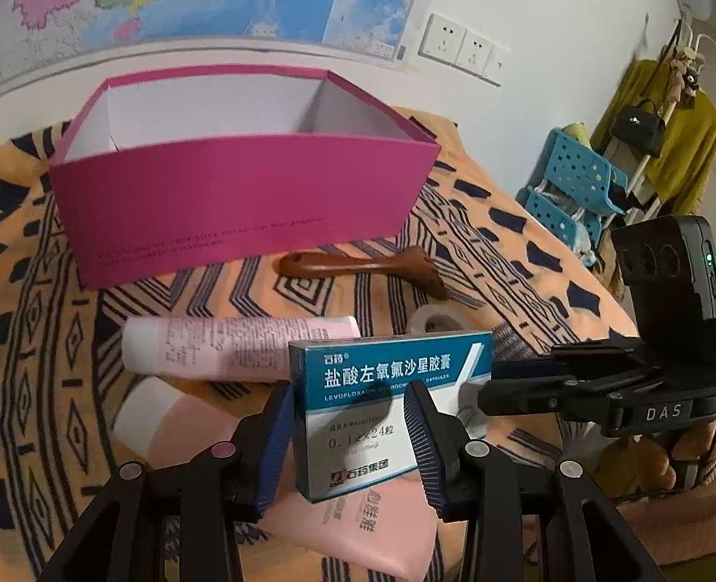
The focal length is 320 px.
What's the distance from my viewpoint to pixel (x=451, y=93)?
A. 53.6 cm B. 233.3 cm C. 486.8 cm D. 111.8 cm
A.
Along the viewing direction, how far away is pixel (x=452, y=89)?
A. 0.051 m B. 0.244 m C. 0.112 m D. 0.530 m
D.
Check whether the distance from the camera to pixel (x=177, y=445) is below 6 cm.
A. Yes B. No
B.
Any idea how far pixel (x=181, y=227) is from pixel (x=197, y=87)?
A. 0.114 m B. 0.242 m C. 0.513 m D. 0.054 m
B.
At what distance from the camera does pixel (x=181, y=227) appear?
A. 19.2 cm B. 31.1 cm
A.
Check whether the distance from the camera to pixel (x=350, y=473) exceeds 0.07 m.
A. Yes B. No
A.
